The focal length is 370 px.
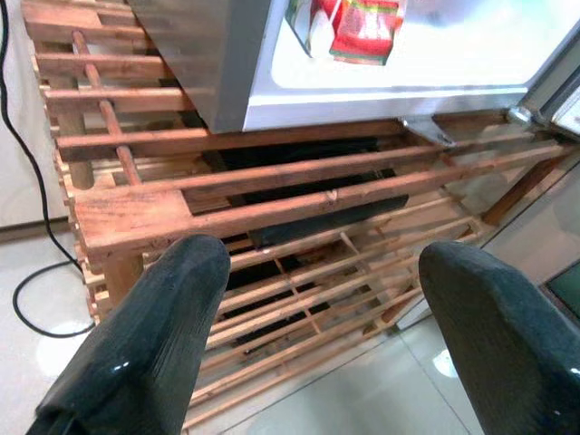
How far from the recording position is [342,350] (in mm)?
884

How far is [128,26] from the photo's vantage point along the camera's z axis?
12.26 inches

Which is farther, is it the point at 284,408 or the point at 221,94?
the point at 284,408

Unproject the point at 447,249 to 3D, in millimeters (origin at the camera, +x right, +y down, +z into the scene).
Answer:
(39, 8, 91)

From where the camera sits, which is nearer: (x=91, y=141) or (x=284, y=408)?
(x=91, y=141)

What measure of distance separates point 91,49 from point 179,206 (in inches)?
8.14

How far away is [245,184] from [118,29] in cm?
19.3

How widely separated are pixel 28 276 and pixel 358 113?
2.632 ft

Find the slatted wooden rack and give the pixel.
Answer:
[273,200]

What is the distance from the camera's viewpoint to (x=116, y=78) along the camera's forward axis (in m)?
0.271

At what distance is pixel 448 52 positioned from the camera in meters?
0.389

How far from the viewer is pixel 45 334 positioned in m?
0.709

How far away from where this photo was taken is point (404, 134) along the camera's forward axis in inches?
13.66

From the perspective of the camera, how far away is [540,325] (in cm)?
6.0

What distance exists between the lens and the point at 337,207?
0.238 meters

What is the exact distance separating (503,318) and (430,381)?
97.6 centimetres

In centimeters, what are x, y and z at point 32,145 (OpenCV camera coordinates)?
(-42.7, -11.8, 59.5)
